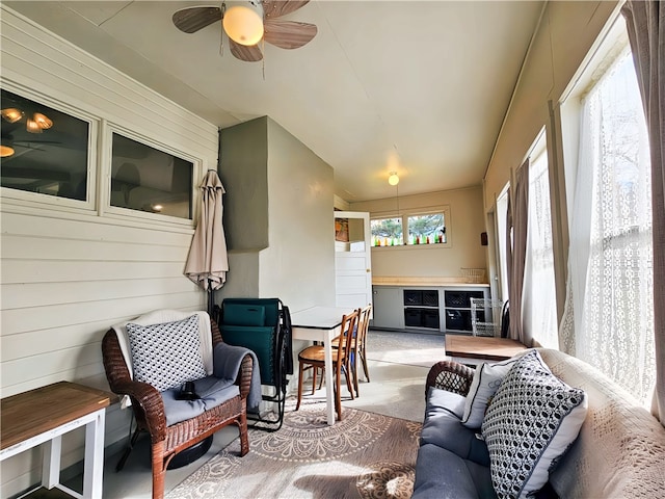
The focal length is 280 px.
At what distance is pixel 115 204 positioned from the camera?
2098mm

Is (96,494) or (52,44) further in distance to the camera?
(52,44)

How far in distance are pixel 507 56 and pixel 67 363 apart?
3710 millimetres

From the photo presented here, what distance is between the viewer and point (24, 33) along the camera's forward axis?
5.44ft

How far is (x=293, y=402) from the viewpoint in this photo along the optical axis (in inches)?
105

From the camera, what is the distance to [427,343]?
4625 millimetres

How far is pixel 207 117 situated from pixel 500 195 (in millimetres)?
3562

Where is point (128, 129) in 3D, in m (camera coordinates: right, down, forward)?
(-1.61, -0.95, 2.20)

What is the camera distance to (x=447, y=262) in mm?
5598

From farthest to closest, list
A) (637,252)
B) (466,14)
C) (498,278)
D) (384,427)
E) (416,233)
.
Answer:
(416,233) > (498,278) > (384,427) > (466,14) > (637,252)

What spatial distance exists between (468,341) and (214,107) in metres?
3.34

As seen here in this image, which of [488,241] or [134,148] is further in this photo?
[488,241]

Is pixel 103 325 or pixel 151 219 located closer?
pixel 103 325

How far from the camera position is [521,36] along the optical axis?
1.91m

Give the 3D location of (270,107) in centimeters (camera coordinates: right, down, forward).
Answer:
(-60, -137, 269)

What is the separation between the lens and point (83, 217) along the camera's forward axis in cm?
188

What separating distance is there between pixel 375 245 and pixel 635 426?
5.54 metres

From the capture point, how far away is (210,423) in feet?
5.65

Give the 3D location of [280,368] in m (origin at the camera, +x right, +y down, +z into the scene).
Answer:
(-0.43, 0.98, 2.30)

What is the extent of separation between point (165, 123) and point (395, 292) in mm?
4509

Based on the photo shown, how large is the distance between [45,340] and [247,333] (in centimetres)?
124

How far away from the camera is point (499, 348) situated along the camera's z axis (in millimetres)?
2410

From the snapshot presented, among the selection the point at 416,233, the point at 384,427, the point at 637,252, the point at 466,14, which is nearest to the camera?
the point at 637,252
